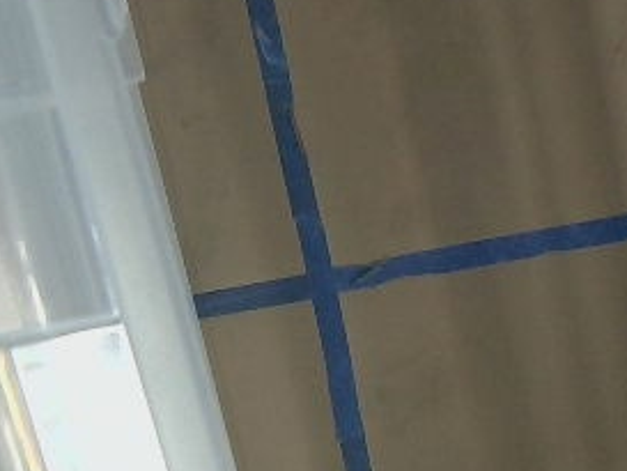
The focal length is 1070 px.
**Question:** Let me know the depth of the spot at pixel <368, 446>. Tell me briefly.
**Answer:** About 412 millimeters from the camera.

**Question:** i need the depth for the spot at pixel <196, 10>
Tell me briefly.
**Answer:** It's roughly 387 millimeters from the lens.

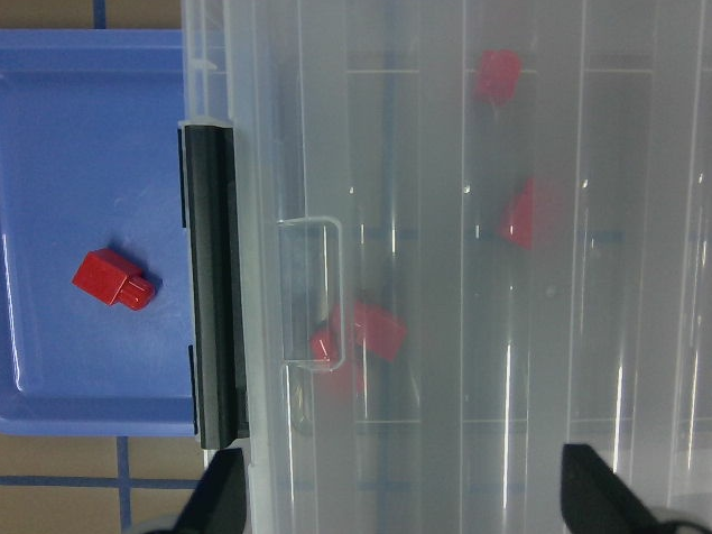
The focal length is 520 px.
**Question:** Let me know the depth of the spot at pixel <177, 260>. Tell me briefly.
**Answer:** About 446 millimeters from the camera.

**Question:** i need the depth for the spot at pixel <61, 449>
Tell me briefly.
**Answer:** It's roughly 472 millimeters from the lens.

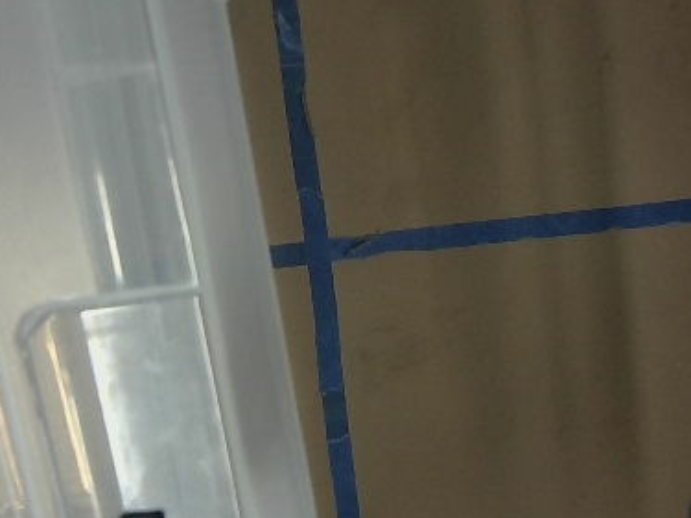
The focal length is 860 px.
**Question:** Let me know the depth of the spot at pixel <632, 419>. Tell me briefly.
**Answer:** About 371 millimeters from the camera.

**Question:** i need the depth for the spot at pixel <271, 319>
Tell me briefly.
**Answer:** It's roughly 193 millimeters from the lens.

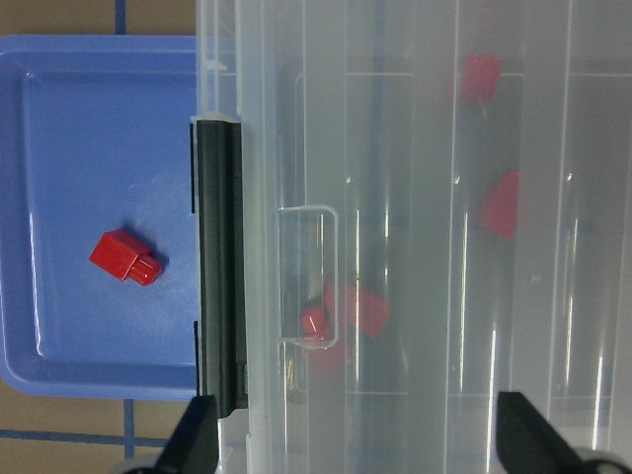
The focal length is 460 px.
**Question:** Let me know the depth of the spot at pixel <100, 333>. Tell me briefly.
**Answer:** About 451 millimeters from the camera.

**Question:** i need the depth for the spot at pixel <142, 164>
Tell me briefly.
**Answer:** It's roughly 428 millimeters from the lens.

